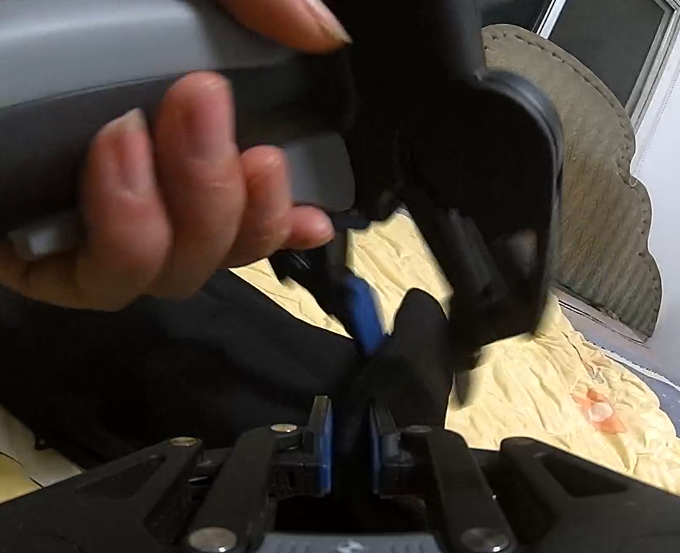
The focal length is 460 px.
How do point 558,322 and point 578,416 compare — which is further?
point 558,322

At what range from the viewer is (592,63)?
147.7 cm

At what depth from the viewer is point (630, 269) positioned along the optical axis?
1.710m

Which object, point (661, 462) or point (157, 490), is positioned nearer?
point (157, 490)

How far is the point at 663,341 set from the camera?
1787mm

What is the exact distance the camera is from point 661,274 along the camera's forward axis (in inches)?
69.68

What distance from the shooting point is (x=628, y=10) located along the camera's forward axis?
1402 millimetres

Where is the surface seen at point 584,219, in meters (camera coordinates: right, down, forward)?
(0.946, -0.232, 1.604)

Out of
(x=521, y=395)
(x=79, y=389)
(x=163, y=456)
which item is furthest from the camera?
(x=521, y=395)

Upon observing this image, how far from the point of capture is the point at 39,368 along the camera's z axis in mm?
177

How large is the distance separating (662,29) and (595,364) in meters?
1.728

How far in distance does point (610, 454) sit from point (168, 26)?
505 millimetres

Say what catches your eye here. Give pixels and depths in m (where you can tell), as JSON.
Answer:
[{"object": "window", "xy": [607, 26]}, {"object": "pants", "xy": [148, 361]}, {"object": "brownish cushion", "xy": [594, 162], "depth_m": 1.530}]

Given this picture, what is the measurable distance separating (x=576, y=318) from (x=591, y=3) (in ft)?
4.129

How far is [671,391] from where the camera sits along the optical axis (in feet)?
3.383

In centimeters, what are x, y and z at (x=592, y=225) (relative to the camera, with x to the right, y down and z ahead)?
(98.9, -21.2, 161.8)

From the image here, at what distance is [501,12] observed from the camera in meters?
1.426

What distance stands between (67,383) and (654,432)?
0.669 meters
